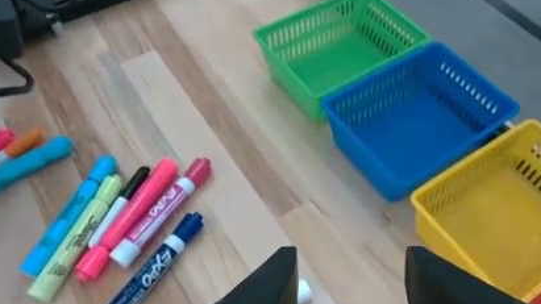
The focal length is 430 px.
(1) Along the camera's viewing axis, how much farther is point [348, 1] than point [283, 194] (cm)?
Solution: It's 8.9 centimetres farther away.
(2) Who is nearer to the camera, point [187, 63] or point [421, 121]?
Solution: That would be point [421, 121].
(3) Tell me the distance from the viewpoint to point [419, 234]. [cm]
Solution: Somewhere near 36.6 centimetres.
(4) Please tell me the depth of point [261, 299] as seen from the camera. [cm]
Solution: About 7.4 centimetres.
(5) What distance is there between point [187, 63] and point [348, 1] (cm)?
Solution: The distance is about 19.6 centimetres.
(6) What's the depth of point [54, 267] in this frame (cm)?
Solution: Somewhere near 35.4 centimetres.
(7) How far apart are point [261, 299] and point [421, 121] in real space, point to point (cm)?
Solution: It's about 40.3 centimetres.
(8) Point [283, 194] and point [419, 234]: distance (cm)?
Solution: Roughly 13.0 centimetres in a straight line.
